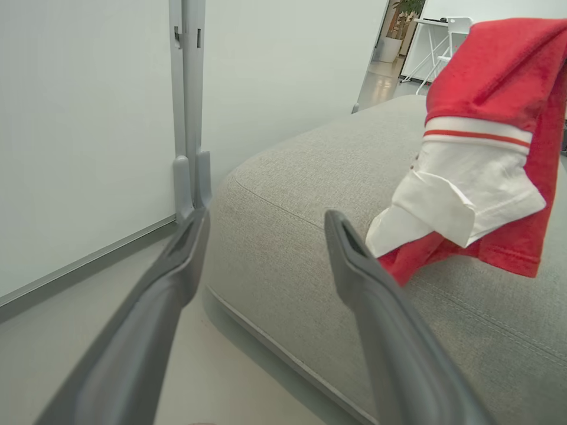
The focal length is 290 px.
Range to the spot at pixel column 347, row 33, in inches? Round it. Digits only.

41

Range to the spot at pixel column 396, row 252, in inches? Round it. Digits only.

10

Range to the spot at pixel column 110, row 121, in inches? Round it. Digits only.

19

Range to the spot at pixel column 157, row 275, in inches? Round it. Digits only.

3

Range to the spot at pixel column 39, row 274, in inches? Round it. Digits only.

20

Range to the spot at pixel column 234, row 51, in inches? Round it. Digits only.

25

